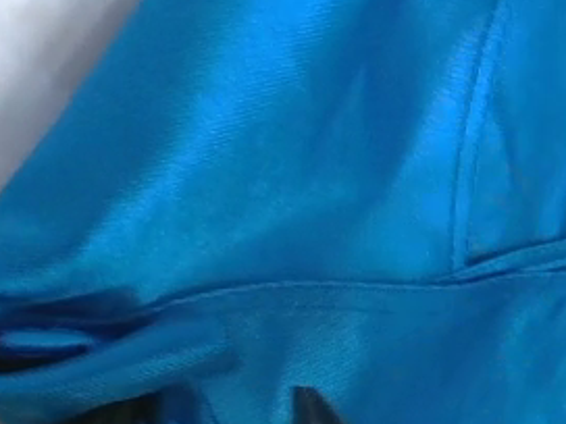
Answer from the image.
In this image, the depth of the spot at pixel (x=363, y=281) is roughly 179 millimeters.
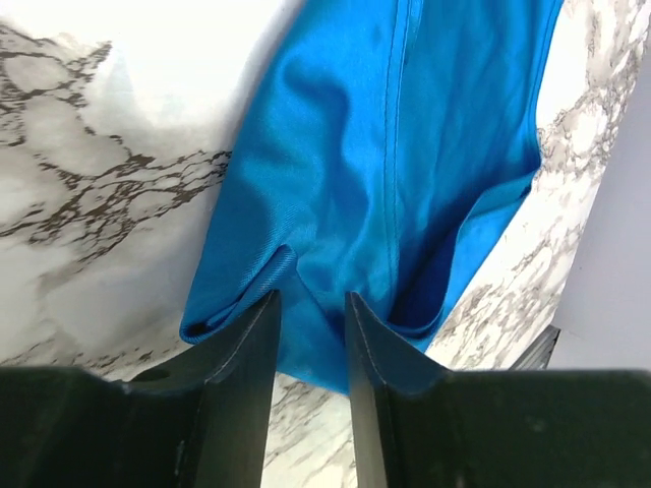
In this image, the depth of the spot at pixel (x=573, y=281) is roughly 629 millimeters.
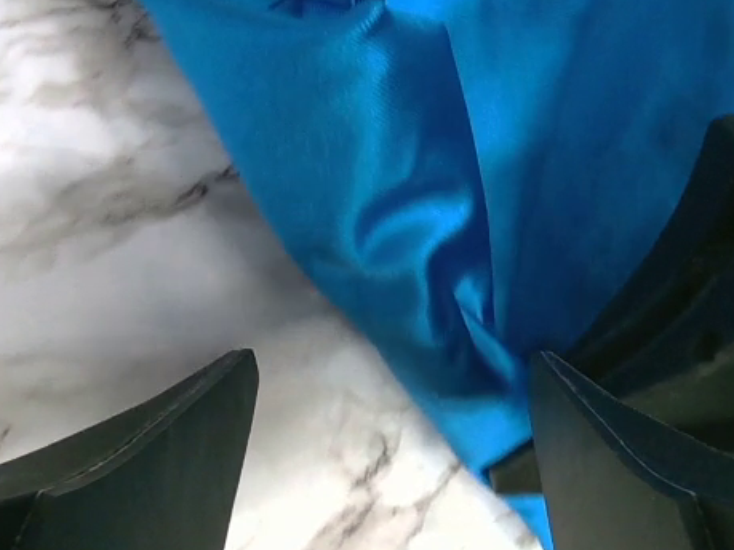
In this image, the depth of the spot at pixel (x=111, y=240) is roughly 134 millimeters.
